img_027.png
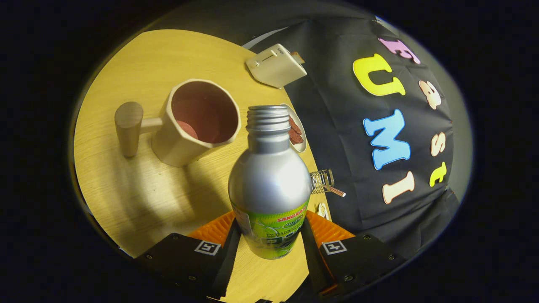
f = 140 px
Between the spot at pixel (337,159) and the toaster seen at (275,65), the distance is 59.8 centimeters.
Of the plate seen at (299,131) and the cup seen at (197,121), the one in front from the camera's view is the cup.
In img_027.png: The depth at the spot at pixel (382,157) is 57.3 centimeters.
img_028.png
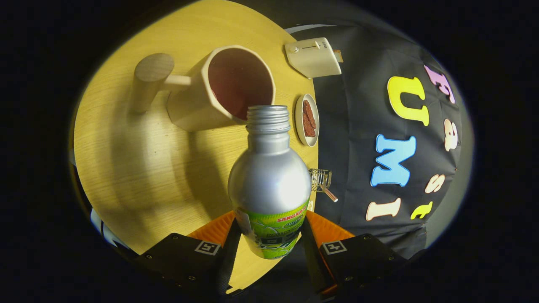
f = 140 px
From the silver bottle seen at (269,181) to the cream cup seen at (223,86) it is 15.3 centimeters.
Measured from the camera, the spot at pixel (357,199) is 65.9 centimeters away.
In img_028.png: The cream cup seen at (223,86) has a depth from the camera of 14.9 centimeters.
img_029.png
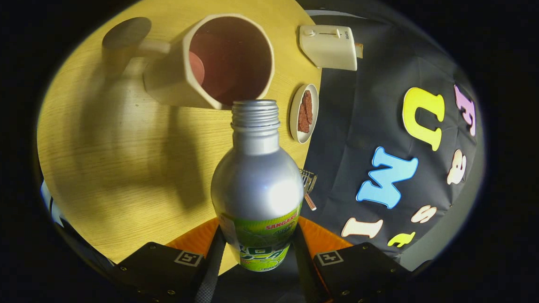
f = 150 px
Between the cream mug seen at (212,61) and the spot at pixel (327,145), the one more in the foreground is the cream mug seen at (212,61).
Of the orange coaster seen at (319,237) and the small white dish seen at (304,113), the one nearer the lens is the orange coaster.
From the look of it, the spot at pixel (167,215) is 16.3 centimeters from the camera.
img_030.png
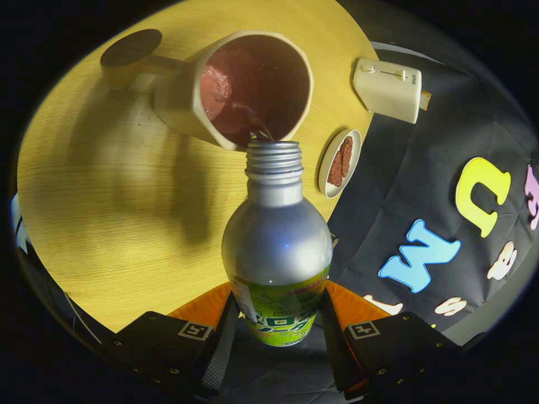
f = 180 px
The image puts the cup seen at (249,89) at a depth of 12.8 centimeters.
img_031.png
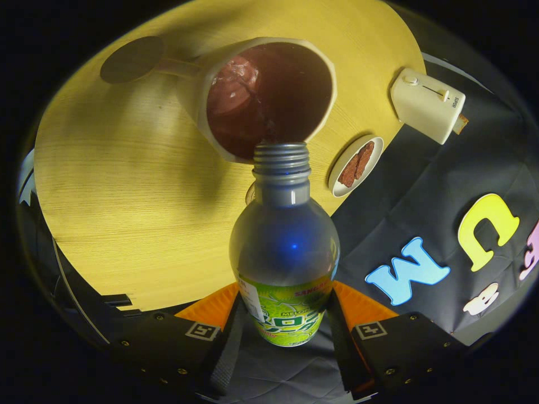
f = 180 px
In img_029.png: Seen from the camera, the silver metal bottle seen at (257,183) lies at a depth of 7.8 centimeters.
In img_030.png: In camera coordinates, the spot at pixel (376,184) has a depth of 61.2 centimeters.
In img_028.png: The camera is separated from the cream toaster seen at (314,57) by 29.1 centimeters.
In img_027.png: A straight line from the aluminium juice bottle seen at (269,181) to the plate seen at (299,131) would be 47.0 centimeters long.
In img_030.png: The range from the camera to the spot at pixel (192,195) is 19.3 centimeters.
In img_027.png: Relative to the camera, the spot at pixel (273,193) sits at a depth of 7.8 centimeters.
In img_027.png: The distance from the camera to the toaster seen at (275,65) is 34.1 centimeters.
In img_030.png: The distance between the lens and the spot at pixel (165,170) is 15.9 centimeters.
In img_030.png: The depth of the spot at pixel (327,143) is 35.7 centimeters.
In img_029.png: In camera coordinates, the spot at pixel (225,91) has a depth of 12.9 centimeters.
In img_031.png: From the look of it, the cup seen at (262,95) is 13.9 centimeters from the camera.
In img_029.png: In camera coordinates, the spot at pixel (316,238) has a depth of 9.4 centimeters.
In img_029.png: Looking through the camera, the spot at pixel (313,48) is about 30.8 centimeters away.
